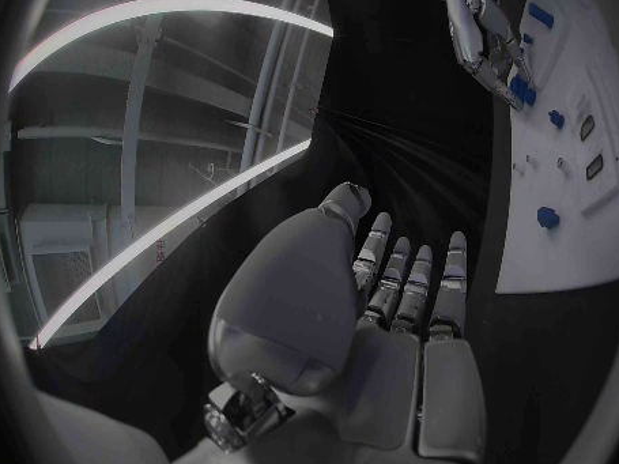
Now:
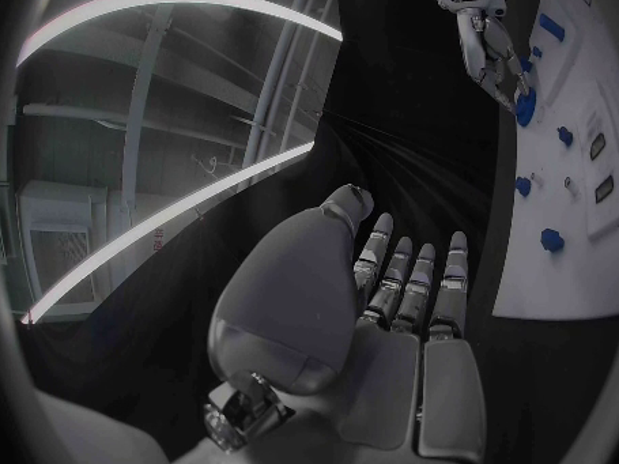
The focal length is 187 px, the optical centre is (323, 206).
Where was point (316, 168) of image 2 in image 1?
[314, 166]
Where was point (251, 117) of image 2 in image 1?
[246, 120]
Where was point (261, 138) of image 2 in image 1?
[257, 140]
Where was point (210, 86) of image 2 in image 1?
[203, 93]
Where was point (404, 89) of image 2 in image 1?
[398, 80]
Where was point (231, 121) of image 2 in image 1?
[227, 126]
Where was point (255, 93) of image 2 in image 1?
[248, 95]
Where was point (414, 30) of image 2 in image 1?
[405, 21]
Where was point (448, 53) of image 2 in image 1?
[440, 42]
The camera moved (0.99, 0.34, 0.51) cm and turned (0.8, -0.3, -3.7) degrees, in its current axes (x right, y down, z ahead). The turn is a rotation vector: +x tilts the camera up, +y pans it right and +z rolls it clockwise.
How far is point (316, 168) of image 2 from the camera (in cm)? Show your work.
Match in image 1: (314, 166)
Lens distortion: too large to triangulate
Depth ≈ 136.8 cm
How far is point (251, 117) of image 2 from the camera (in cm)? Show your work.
Match in image 1: (246, 120)
Lens distortion: too large to triangulate
Depth ≈ 265.3 cm
